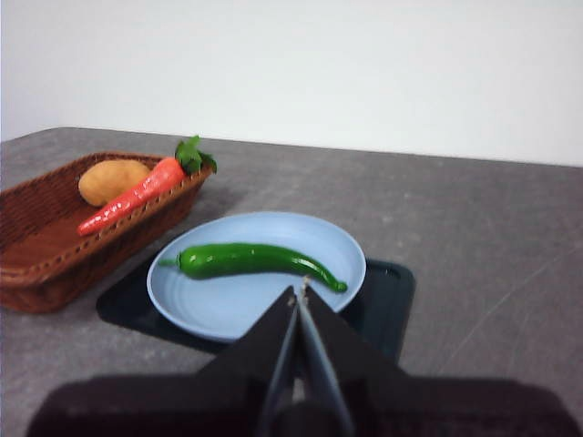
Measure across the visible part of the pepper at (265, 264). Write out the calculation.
Actual size: about 14.7 cm
Endpoints: (176, 256), (328, 270)
Size in pixels = sqrt((328 - 176)^2 + (270 - 256)^2) = 153 px
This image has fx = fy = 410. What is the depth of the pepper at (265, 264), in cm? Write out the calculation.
Distance = focal length * actual size / size in pixels = 410 * 14.7 / 153 = 39.4 cm
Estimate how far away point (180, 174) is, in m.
0.510
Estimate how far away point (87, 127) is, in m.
0.984
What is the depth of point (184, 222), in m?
0.530
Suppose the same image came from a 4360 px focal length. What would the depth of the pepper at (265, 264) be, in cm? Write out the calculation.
Distance = focal length * actual size / size in pixels = 4360 * 14.7 / 153 = 418.9 cm
